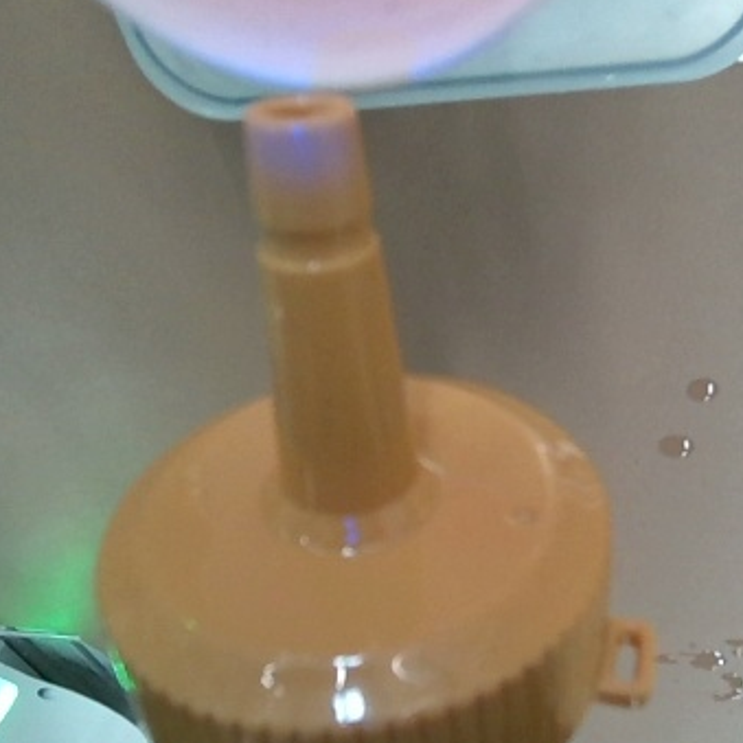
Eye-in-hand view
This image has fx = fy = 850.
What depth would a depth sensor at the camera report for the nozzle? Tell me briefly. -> Approximately 0.080 meters.
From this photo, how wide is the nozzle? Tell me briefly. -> It measures about 0.013 meters.
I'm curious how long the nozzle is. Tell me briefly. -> Roughly 0.044 meters at its longest.
